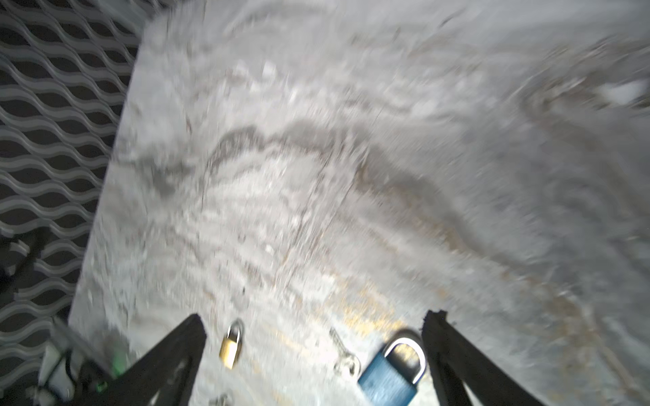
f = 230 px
depth order the spot at pixel (550,227) vs the spot at pixel (139,103) - farther: the spot at pixel (139,103)
the spot at pixel (273,19) depth estimate: 359 millimeters
depth at the spot at pixel (490,351): 172 millimeters
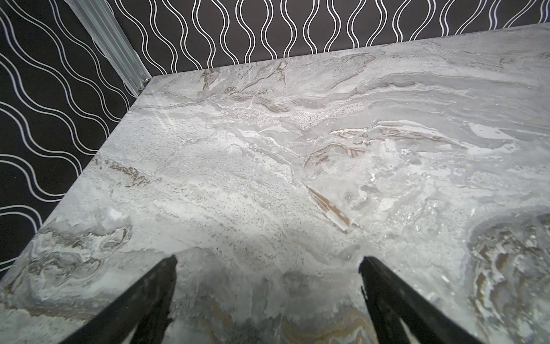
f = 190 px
depth order the spot at pixel (281,111) vs the spot at pixel (214,322) - farther: the spot at pixel (281,111)
the spot at pixel (420,326) depth estimate: 62 millimeters
depth at the spot at pixel (78,213): 202 millimeters
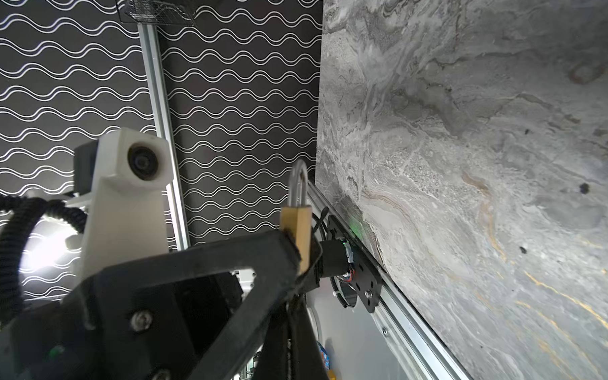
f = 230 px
depth order the spot at pixel (344,110) vs the spot at pixel (343,351) - farther: the spot at pixel (343,351)
the spot at pixel (419,336) depth estimate: 291 millimeters
depth at the spot at pixel (64,299): 84 millimeters
